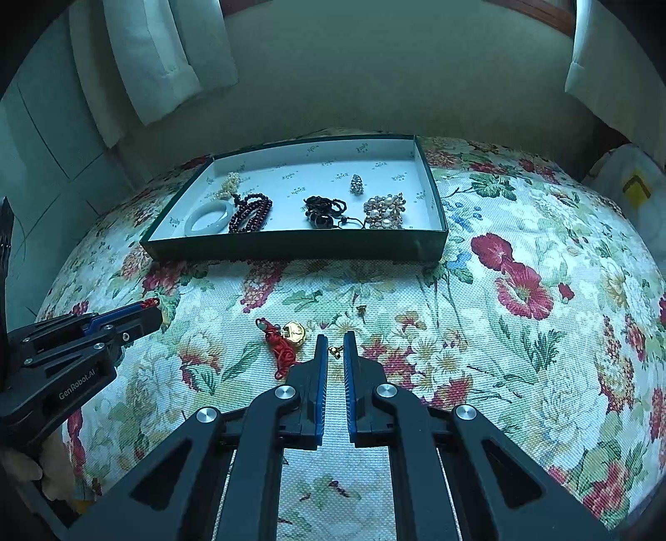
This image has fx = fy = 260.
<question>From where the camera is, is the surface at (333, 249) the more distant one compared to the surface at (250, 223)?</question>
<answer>No.</answer>
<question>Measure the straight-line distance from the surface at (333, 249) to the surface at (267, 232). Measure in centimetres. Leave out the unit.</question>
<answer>5.7</answer>
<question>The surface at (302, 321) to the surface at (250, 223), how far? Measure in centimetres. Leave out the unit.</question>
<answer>12.8</answer>
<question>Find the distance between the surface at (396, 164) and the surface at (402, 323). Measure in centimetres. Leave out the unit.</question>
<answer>23.9</answer>
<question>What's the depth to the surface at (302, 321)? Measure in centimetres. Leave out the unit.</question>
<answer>19.0</answer>
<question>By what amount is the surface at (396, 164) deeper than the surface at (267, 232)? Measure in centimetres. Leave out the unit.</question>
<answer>11.5</answer>
